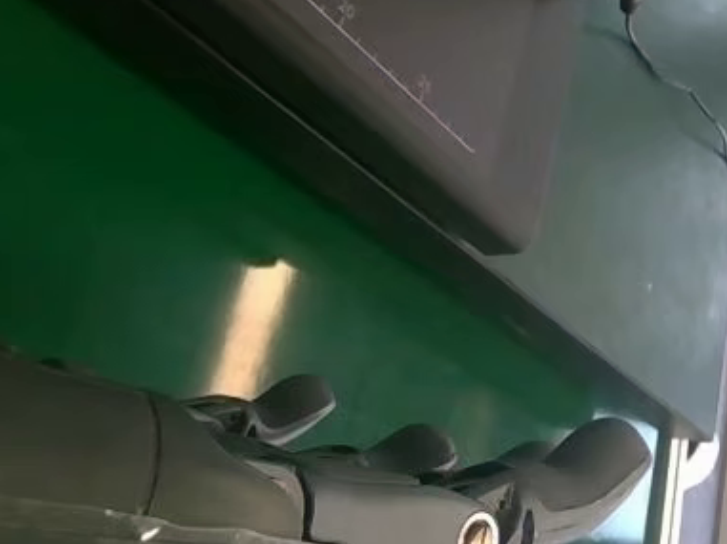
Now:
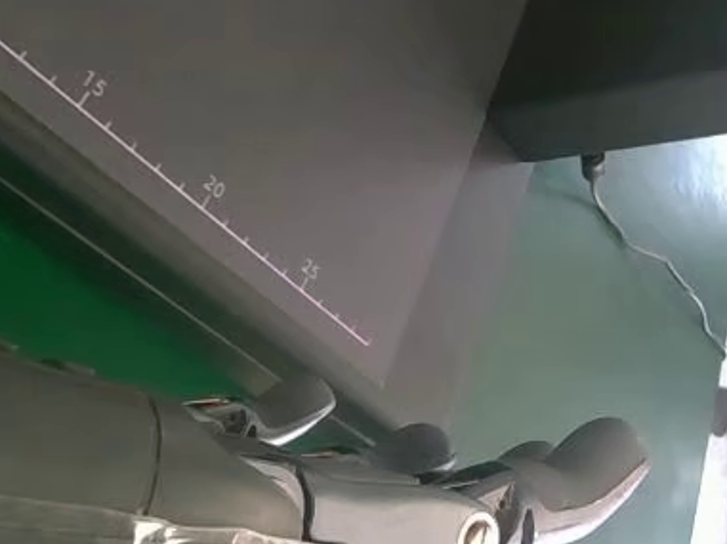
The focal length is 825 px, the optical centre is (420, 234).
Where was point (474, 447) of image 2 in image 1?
[549, 257]
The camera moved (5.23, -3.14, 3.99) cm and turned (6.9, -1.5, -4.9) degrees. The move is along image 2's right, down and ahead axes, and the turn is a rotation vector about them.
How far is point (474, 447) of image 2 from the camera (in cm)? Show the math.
In image 1: (549, 257)
Lens distortion: small
Without the rotation = (549, 257) rotated by (-6.9, 1.5, 4.9) degrees = (566, 370)
Parallax in x = 566 − 474 = 92 px
Pixels from centre = 566 − 420 = 146 px
Depth = (focal length × move right − pixels from centre × move ahead) / parallax = (825 × 5.23 − 146 × 3.99) / 92 = (4314.75 − 582.54) / 92 = 3732.21 / 92 = 40.6 cm
